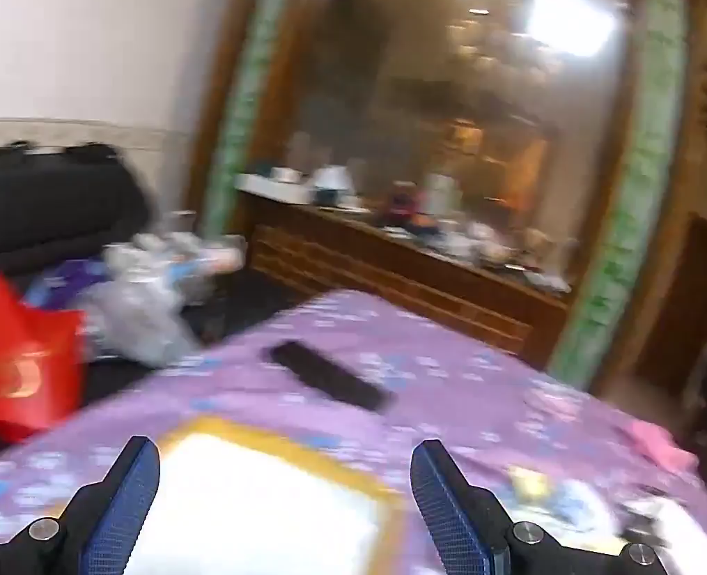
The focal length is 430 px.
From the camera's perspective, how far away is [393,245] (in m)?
1.358

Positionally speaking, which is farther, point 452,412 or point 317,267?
point 317,267

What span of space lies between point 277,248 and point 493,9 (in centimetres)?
126.8

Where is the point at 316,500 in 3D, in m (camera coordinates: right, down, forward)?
(-0.028, 0.186, 0.345)

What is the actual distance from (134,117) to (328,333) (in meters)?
1.269

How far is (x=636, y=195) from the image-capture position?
4.065 ft

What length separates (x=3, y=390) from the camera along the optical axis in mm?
533

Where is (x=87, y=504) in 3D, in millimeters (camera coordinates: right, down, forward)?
(-53, 43, 66)

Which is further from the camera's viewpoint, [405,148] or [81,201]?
[405,148]

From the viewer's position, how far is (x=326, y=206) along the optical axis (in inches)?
57.00

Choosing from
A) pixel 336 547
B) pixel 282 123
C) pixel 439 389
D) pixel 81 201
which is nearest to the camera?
pixel 336 547

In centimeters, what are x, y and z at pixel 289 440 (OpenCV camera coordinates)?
(-6.3, 15.4, 41.2)

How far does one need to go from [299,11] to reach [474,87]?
680 mm

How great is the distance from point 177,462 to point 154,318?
72.1 cm

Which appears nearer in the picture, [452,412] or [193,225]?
[452,412]

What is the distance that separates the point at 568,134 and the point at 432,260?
72.3 centimetres

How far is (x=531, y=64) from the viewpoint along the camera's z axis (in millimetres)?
1347

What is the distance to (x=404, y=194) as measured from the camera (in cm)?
151.3

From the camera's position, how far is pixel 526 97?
136.9 centimetres

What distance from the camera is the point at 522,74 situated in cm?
135.9

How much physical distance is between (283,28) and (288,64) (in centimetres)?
15.8

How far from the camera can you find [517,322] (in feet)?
4.254

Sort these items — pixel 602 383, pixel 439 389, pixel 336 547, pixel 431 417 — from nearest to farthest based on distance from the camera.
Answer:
pixel 336 547 < pixel 431 417 < pixel 439 389 < pixel 602 383
